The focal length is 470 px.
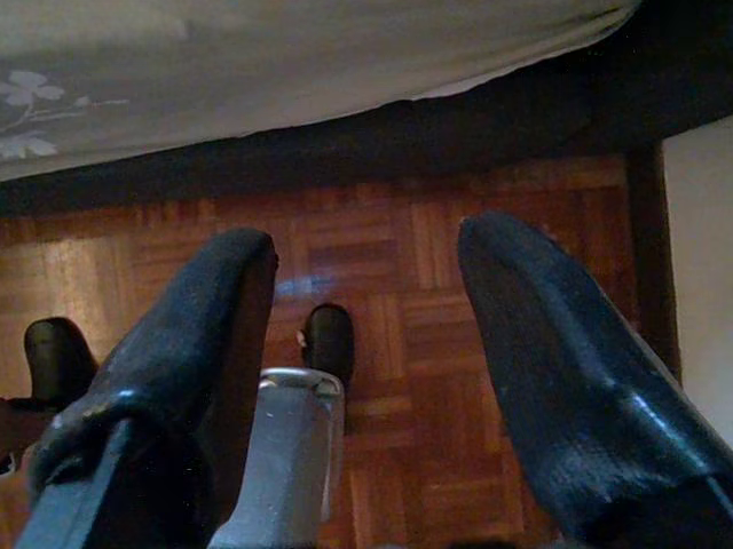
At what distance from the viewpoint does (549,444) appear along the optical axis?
65mm

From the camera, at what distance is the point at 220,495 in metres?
0.064

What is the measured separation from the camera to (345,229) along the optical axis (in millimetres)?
670

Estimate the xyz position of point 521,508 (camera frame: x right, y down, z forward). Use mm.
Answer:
(238, 366, 695)

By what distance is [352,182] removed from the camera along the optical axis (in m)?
0.616

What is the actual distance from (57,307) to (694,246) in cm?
87.8

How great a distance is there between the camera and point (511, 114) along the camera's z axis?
16.08 inches

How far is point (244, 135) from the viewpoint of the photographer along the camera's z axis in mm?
373

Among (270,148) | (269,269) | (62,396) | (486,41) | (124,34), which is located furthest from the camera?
(62,396)

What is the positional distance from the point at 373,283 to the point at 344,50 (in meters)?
0.425

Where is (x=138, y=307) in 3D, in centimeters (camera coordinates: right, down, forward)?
(-32.9, 5.6, 66.3)

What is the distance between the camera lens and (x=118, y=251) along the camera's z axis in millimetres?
660

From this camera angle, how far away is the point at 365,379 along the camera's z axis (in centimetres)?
68.1

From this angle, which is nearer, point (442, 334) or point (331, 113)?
point (331, 113)

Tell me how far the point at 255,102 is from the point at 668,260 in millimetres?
600

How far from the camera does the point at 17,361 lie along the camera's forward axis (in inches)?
25.98

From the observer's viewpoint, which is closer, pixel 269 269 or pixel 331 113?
pixel 269 269

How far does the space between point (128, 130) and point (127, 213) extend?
0.359 m

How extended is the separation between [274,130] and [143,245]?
36.2 cm

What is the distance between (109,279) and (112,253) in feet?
0.126

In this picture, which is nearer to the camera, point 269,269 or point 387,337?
point 269,269

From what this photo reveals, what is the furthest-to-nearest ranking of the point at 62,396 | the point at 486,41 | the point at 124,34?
the point at 62,396 → the point at 486,41 → the point at 124,34

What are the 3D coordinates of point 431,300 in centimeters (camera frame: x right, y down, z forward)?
(9.7, 4.7, 68.0)
